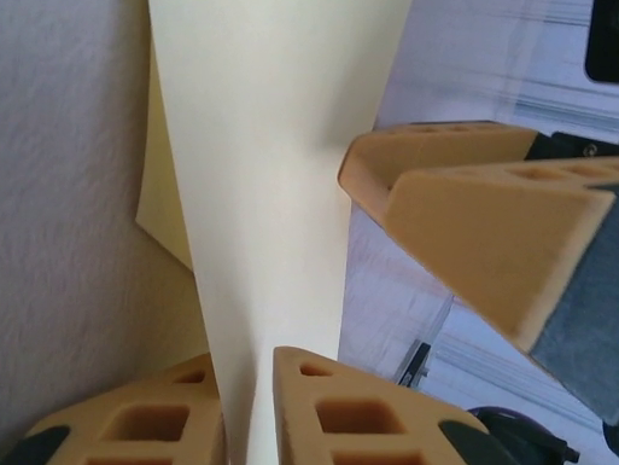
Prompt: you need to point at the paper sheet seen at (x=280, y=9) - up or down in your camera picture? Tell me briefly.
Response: That's a move up.

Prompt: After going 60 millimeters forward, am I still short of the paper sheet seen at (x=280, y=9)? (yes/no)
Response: No

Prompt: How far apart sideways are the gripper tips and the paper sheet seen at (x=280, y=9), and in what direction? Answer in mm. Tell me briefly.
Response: Something like 6 millimeters right.

